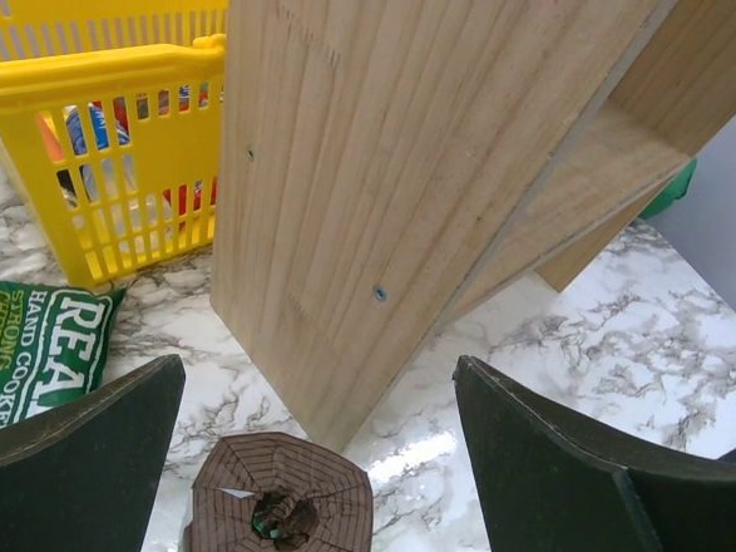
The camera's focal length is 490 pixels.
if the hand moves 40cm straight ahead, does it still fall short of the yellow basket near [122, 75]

No

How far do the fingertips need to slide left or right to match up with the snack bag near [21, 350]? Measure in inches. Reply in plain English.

Relative to the jaws, the side-to-side position of the snack bag near [21, 350] is 9in to the left.

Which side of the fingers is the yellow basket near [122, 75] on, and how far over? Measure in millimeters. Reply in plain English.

The left/right gap between the gripper fingers and the yellow basket near [122, 75] measures 123mm to the left.

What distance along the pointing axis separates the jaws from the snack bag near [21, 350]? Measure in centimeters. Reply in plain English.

In the gripper's forward direction, the gap from the tips to the snack bag near [21, 350] measures 14cm.

